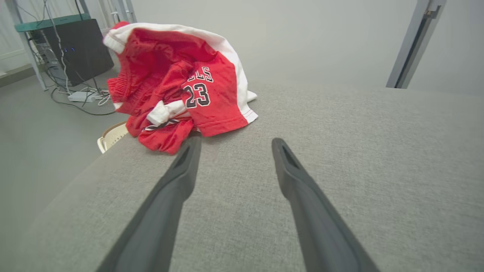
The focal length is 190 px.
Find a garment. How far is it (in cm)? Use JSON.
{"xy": [181, 87], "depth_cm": 24.5}
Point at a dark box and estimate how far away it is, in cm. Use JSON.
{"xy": [71, 49], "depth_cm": 118.3}
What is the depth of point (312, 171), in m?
0.20
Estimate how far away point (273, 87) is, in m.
0.41
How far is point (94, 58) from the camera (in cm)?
134.3
